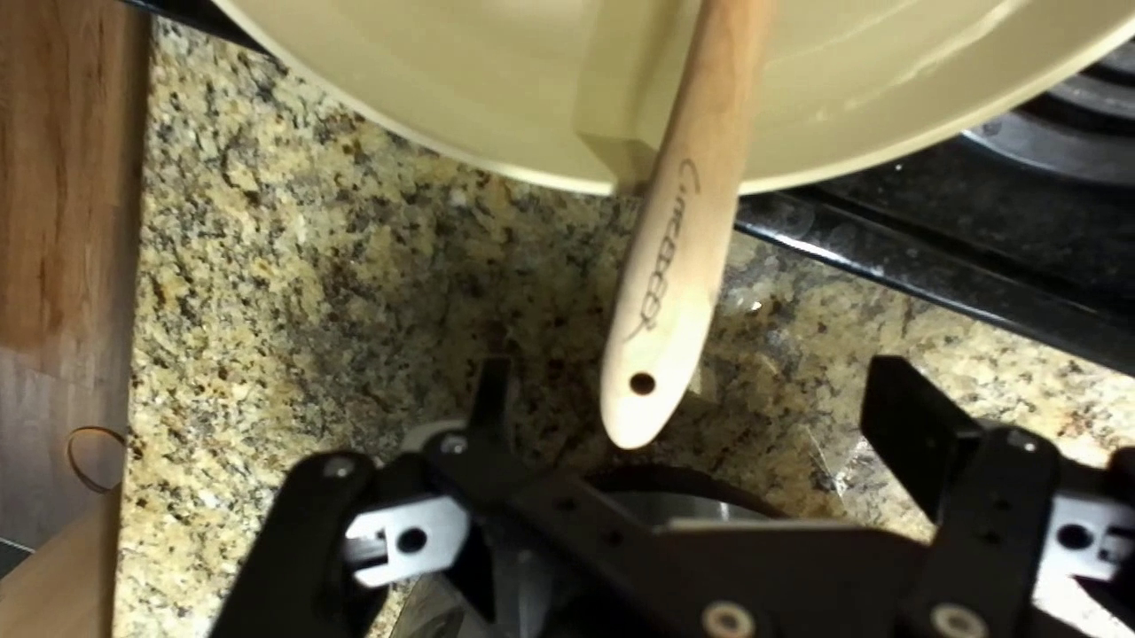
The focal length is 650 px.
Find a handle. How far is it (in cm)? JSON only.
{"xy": [679, 242], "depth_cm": 13.8}
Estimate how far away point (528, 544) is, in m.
0.09
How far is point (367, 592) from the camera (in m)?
0.11
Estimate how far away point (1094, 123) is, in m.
0.19
